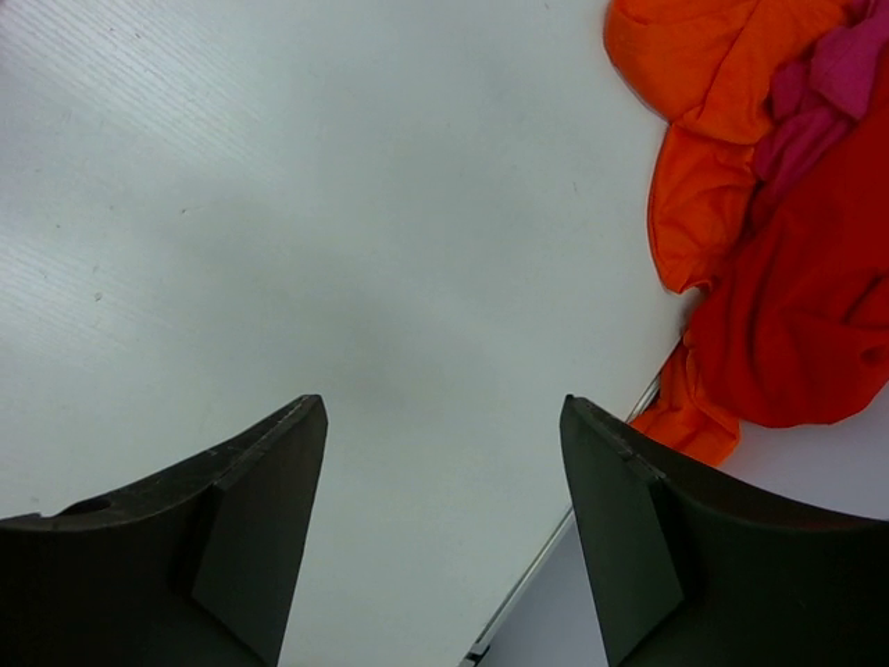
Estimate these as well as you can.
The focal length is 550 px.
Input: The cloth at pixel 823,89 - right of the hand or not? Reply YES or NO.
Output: YES
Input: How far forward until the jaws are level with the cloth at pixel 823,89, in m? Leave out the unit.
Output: 0.292
